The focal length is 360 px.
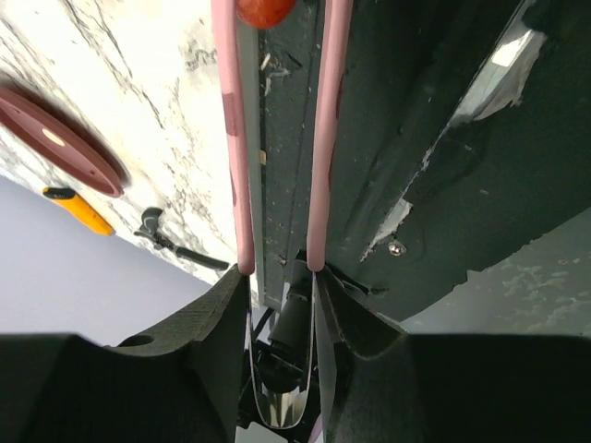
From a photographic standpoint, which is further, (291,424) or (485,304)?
(291,424)

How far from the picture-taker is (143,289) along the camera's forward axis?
66.3cm

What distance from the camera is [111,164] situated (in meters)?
0.351

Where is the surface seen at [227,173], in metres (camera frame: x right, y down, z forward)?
(-0.051, -0.037, 0.259)

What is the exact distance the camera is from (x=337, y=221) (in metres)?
0.245

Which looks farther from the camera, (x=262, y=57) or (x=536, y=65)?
(x=262, y=57)

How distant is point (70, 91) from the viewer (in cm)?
26.4

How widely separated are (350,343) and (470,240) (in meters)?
0.145

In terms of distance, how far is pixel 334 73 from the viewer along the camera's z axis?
9.5cm

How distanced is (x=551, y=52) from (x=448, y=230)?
0.104 meters

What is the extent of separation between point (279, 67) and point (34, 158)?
0.448m

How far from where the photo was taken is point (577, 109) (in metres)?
0.110

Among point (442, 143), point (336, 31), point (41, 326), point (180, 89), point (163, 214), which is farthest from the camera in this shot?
point (41, 326)

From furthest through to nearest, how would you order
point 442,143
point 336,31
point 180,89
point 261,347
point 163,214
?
point 163,214 → point 261,347 → point 180,89 → point 442,143 → point 336,31

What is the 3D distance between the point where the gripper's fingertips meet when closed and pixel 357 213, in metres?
0.091

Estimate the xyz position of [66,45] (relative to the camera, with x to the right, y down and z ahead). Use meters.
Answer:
(-0.140, -0.109, 0.215)

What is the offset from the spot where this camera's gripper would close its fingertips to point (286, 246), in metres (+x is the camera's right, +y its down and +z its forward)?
(-0.005, 0.002, 0.214)

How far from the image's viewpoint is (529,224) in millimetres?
160

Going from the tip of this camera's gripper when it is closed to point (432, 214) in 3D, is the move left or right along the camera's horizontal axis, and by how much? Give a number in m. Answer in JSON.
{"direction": "right", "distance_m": 0.076}

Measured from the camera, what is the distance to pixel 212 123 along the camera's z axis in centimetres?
21.4

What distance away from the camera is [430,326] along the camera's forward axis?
0.317 meters

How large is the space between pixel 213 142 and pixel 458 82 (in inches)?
6.05

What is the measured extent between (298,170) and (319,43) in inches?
3.77

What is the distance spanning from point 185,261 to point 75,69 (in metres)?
0.376

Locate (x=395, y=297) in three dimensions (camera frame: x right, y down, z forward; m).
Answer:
(0.080, 0.059, 0.298)

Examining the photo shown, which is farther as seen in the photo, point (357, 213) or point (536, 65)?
point (357, 213)

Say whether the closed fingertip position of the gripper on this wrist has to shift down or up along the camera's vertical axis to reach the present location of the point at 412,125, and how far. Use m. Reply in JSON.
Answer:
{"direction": "up", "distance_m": 0.060}
